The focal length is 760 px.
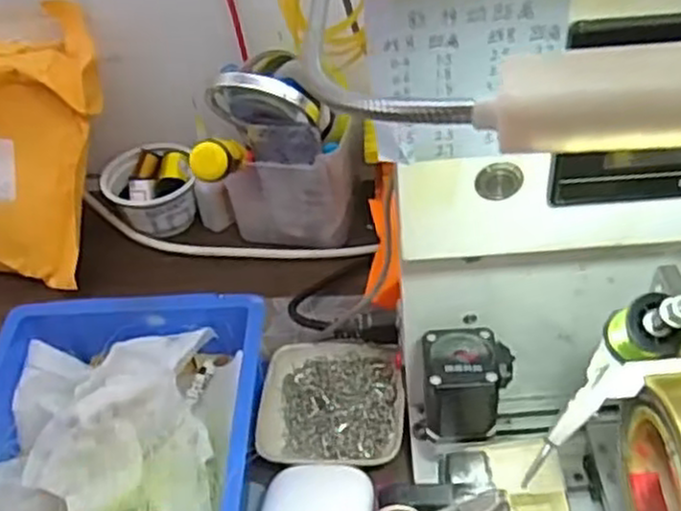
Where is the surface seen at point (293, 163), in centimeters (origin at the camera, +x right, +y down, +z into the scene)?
(-3.6, -7.1, 59.7)

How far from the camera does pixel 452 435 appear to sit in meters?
0.48

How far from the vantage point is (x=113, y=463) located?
456mm

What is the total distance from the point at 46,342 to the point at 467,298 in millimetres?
301

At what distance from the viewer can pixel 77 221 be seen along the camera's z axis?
650 millimetres

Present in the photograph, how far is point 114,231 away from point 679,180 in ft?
1.65

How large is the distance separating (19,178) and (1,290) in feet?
0.36

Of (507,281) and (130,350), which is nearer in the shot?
(507,281)

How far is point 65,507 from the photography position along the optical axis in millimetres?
450

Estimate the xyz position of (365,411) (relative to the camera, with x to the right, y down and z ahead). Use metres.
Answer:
(0.018, 0.107, 0.512)

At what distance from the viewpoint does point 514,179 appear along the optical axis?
0.33 m

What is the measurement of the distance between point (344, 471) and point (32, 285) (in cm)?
35.8

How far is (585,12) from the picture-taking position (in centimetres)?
27.4

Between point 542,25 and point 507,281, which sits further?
point 507,281

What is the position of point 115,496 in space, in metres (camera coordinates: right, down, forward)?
(-0.132, 0.142, 0.448)

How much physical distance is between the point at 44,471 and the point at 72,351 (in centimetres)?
10.4

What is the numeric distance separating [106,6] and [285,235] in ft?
0.76

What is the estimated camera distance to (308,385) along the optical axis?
534 millimetres

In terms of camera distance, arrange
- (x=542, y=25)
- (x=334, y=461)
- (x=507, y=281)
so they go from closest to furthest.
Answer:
(x=542, y=25) < (x=507, y=281) < (x=334, y=461)

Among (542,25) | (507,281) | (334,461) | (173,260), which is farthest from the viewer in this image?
(173,260)

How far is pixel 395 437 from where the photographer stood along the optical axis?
1.623 feet

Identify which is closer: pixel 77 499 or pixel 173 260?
pixel 77 499

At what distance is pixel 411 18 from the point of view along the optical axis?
0.28m
